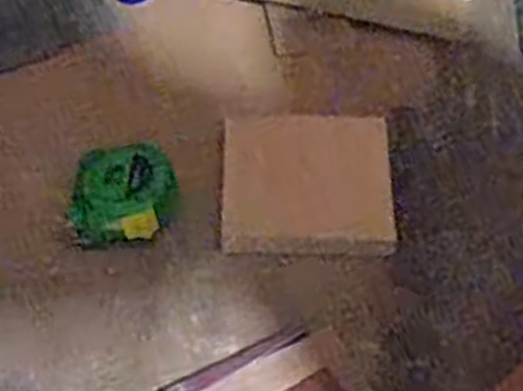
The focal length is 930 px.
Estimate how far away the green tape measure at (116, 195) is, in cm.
62.7
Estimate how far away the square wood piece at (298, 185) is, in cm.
64.5
